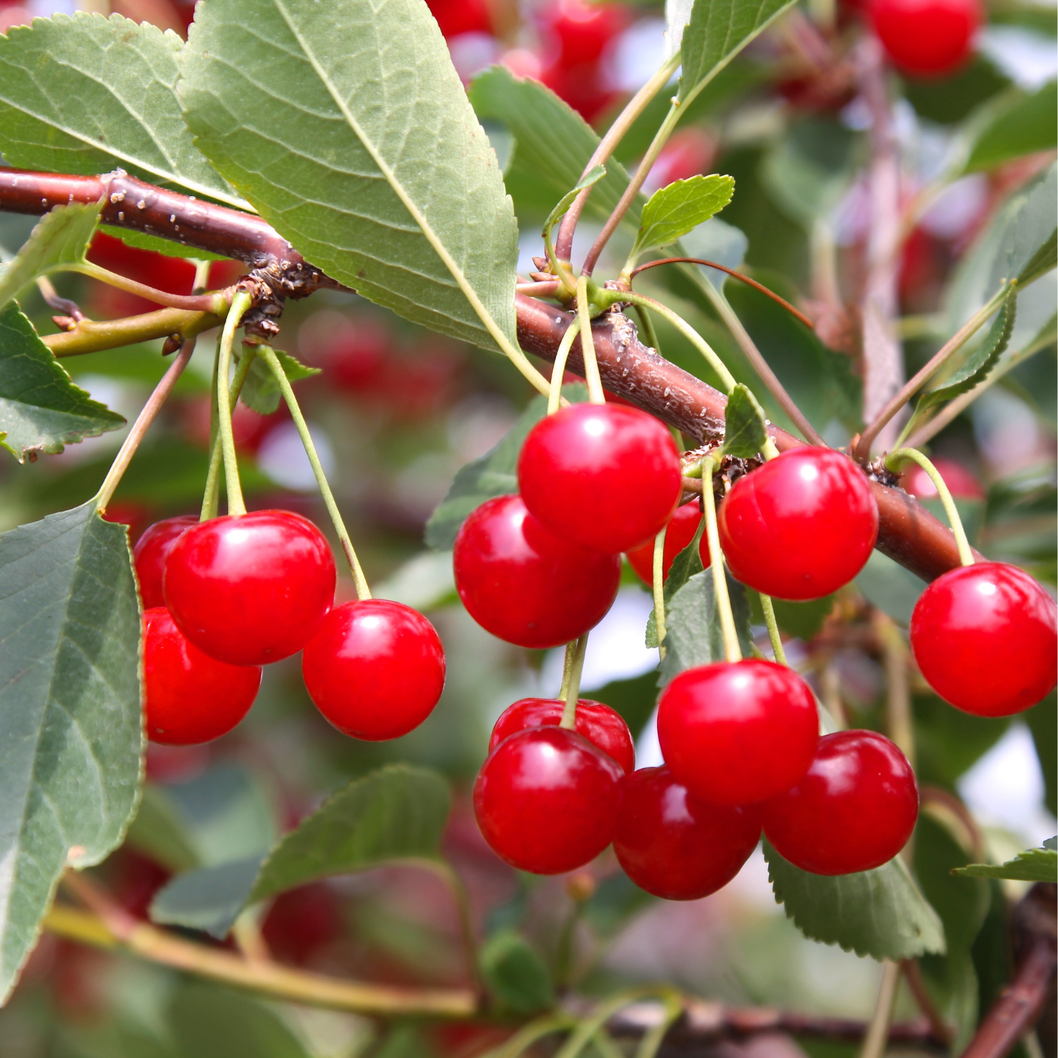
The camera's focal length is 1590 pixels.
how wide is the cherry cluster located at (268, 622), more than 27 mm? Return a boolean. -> True
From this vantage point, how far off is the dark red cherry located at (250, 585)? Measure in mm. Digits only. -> 183
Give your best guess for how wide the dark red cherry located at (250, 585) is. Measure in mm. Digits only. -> 20
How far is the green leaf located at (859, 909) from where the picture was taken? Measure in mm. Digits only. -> 210
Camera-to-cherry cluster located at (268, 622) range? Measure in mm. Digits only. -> 186
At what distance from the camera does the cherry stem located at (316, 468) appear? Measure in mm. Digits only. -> 200
